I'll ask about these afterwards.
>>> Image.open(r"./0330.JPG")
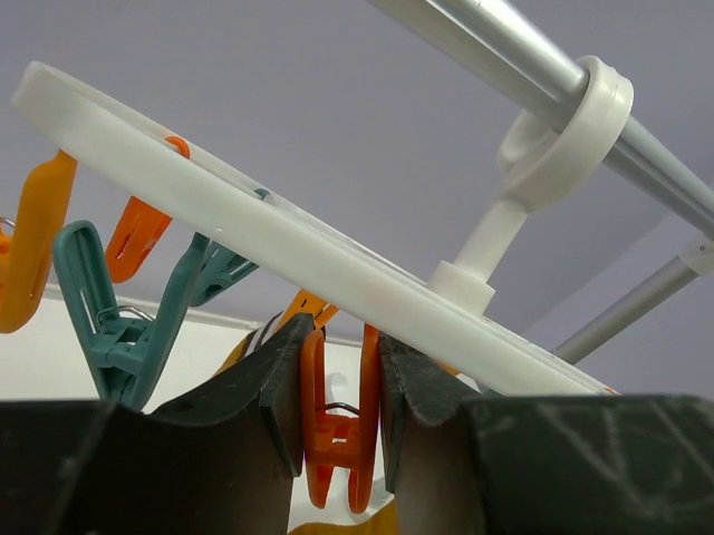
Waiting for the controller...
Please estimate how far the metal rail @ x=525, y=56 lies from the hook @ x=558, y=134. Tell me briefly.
Roughly 0.036m in a straight line.
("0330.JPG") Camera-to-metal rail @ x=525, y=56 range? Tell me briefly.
0.130m or so.
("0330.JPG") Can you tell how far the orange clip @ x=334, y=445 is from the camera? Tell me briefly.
About 0.119m from the camera.
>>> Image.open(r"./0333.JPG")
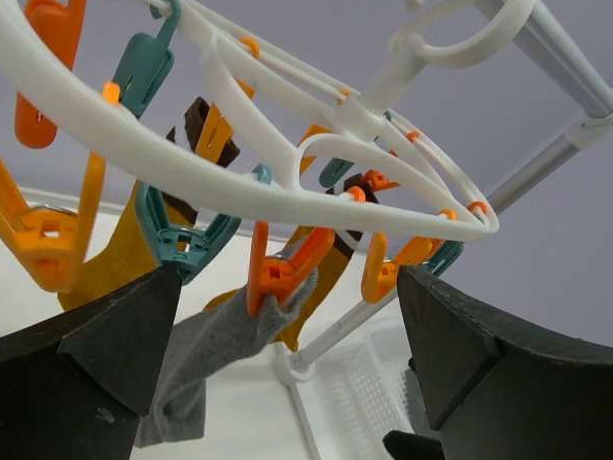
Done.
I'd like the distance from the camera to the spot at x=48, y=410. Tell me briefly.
It's roughly 0.075m from the lens.
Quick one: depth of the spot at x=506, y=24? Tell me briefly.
The depth is 0.149m.
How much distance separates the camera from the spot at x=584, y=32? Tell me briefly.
Somewhere near 0.628m.
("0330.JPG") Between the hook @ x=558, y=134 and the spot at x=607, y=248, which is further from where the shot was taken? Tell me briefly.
the spot at x=607, y=248
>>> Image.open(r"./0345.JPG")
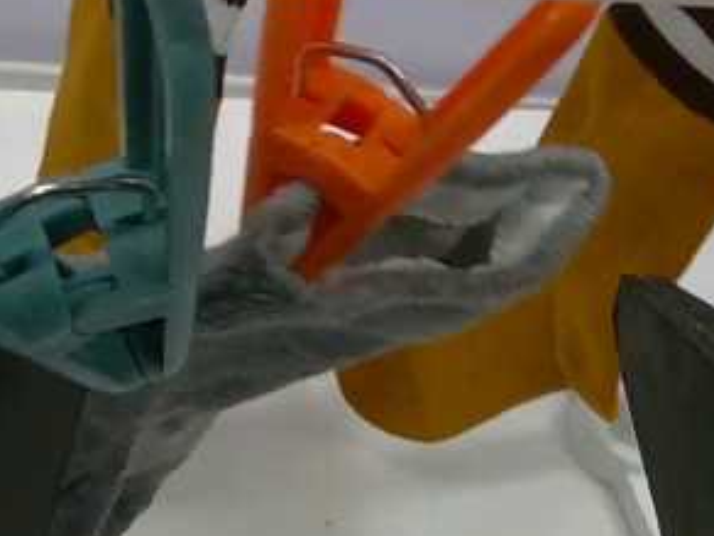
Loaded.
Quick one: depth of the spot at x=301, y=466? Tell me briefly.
Roughly 0.497m.
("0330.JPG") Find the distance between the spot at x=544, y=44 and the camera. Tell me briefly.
About 0.131m.
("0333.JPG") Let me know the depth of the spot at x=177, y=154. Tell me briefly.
0.083m from the camera.
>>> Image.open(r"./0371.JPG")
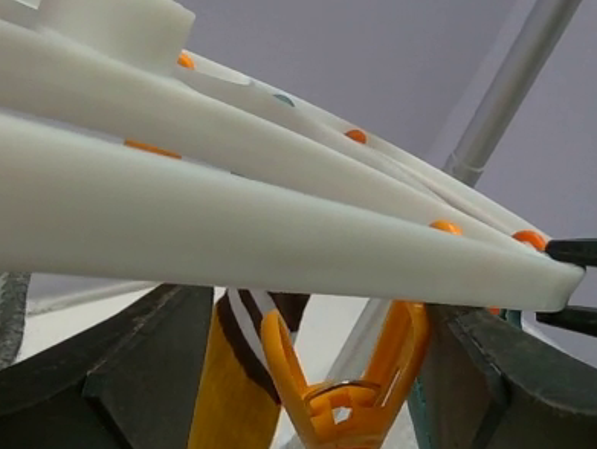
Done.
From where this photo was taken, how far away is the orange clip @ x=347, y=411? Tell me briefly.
Roughly 0.130m from the viewpoint.
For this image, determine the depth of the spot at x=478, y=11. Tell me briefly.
The camera is 0.747m from the spot at x=478, y=11.
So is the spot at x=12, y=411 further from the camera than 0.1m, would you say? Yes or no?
no
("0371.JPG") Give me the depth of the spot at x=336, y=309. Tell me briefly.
Approximately 0.770m.
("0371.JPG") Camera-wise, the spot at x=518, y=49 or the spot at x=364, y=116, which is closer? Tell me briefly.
I'd say the spot at x=518, y=49.
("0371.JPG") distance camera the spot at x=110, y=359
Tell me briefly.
Its depth is about 0.091m.
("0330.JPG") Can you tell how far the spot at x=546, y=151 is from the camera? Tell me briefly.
About 0.150m from the camera.
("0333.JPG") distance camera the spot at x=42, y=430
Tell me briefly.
Roughly 0.073m from the viewpoint.
